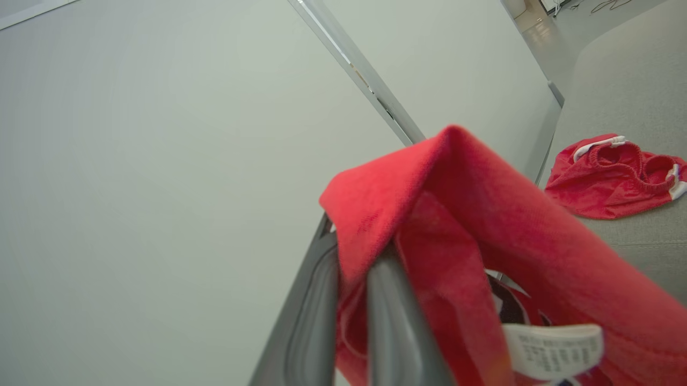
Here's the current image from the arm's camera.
Q1. Depth-wise, which is further back, the point at 433,54 or the point at 77,162?
A1. The point at 433,54.

Q2. Depth-wise, which is further back, the point at 458,104 or the point at 217,174?
A2. The point at 458,104.

Q3. Depth-wise, which is further back, the point at 313,220 or the point at 596,20?
A3. The point at 596,20.

Q4. Say the depth of the point at 163,37. Give it in inches.
A4. Close to 19.0 inches.

Q5. Estimate, in the real 3D scene, the distance from the point at 596,20 to the point at 217,174. Give it in inches.
A5. About 126.9 inches.

Q6. Between the point at 433,54 and the point at 313,220, how far is it, in inches?
A6. Looks like 27.4 inches.

